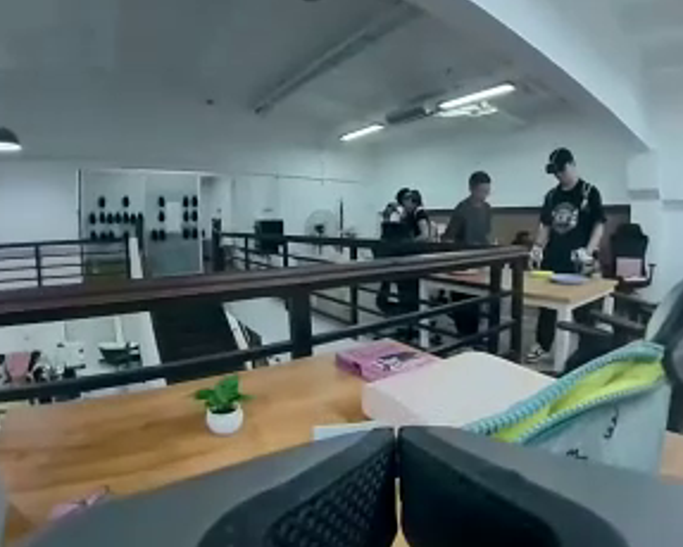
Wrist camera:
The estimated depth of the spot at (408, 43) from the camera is 12.6 ft.
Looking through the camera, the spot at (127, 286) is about 2.7 ft away.
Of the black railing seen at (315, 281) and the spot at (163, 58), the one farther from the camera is the spot at (163, 58).
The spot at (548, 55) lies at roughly 5.6 ft from the camera.
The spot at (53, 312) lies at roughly 2.4 ft from the camera.
